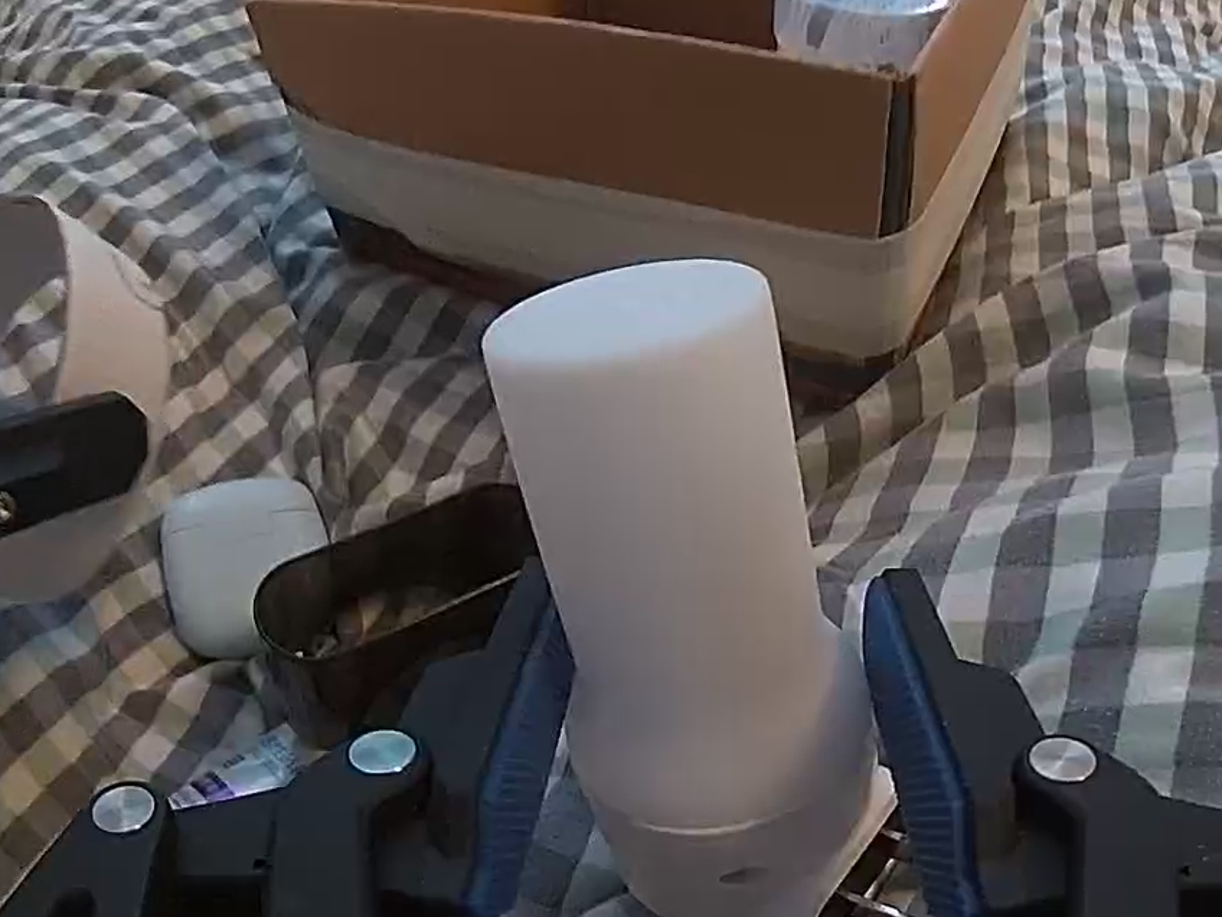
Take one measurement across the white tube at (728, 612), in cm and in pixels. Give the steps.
True span ≈ 2.9 cm
Endpoints: (572, 650), (816, 591)
Apparent span = √((816 - 572)² + (650 - 591)²) = 251 px
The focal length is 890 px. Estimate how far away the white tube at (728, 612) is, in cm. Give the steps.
Depth = focal length × true span / apparent span = 890 × 2.9 / 251 = 10.3 cm
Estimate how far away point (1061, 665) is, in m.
0.115
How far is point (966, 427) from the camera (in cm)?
20.5
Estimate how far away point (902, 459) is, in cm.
20.3
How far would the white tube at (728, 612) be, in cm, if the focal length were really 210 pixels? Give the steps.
Depth = focal length × true span / apparent span = 210 × 2.9 / 251 = 2.4 cm
